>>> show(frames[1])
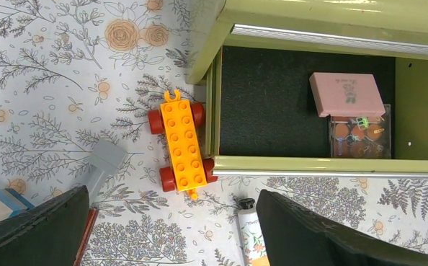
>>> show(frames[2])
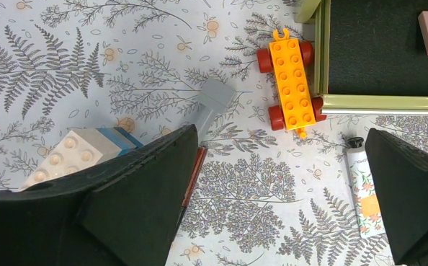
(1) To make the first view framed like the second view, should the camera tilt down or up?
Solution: down
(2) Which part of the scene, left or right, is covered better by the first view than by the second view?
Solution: right
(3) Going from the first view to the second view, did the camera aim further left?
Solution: yes
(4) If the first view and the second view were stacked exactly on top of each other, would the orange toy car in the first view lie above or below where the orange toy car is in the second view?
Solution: below
